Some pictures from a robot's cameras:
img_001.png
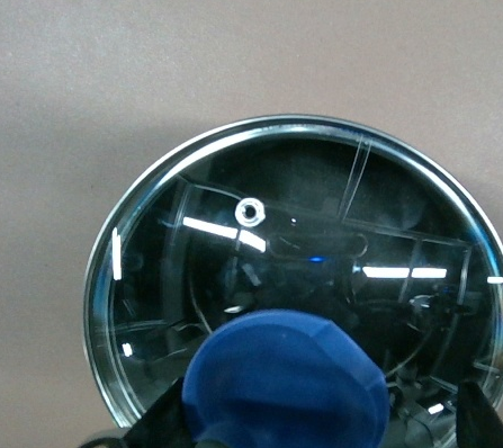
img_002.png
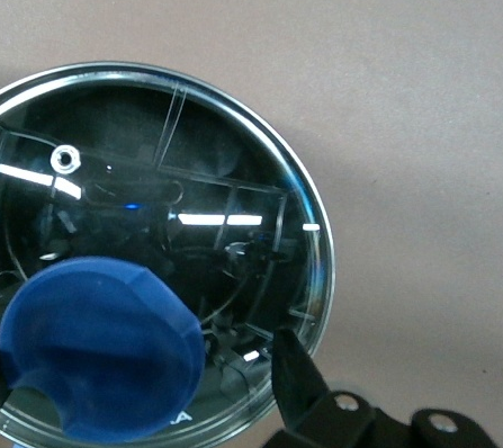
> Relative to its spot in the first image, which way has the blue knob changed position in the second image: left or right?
left
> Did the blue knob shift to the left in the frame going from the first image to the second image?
yes
